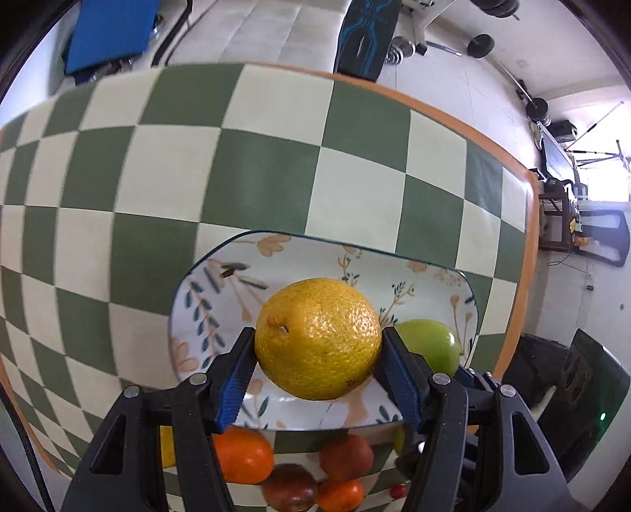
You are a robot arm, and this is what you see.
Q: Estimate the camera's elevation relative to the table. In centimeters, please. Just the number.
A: 17.8
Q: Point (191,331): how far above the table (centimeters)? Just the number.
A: 2.0
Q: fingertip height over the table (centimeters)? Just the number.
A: 5.8
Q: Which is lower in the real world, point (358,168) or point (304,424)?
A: point (358,168)
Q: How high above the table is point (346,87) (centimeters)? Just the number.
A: 0.0
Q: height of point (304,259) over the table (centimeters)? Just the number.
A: 1.8
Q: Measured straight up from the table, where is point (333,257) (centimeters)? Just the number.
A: 2.1
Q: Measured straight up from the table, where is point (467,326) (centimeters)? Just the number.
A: 2.3
